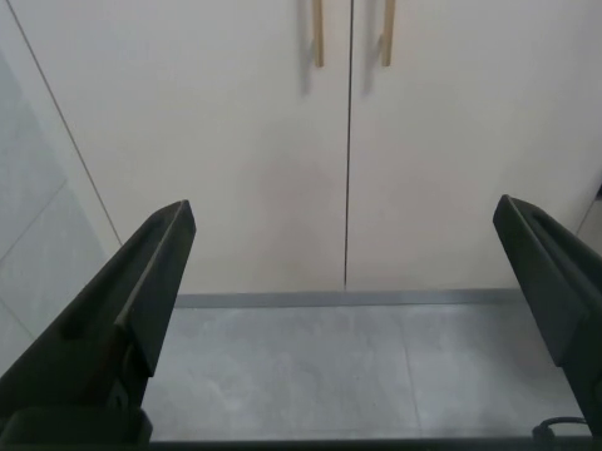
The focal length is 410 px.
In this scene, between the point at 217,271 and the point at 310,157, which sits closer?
the point at 310,157

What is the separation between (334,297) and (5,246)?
0.606m

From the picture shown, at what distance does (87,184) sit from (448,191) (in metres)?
0.568

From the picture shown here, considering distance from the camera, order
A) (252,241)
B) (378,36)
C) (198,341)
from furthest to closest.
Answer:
(198,341) → (252,241) → (378,36)

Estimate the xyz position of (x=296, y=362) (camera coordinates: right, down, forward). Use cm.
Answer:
(-0.9, 28.3, 84.1)

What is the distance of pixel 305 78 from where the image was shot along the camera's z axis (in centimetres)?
53.3

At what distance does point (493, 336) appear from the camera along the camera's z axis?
0.850m

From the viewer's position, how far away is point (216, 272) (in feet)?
2.589

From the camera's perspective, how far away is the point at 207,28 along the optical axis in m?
0.492

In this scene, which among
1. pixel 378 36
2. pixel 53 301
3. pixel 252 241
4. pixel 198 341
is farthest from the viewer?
pixel 198 341

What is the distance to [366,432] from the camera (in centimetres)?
73.3

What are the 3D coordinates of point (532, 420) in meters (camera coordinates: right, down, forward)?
(0.429, 0.362, 0.736)

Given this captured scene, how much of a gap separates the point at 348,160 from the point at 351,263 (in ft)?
0.762

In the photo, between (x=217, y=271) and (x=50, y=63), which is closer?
(x=50, y=63)

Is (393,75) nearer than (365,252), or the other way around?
(393,75)

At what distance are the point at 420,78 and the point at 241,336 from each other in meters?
0.630

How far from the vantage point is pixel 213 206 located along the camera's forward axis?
678 millimetres

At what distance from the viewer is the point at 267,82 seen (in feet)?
1.762

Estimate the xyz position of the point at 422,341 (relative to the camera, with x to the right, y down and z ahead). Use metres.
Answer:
(0.255, 0.246, 0.854)

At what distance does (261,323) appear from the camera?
0.904 m

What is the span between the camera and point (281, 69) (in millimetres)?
525

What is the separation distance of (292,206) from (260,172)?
0.276 feet

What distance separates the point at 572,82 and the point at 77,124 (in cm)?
67.3
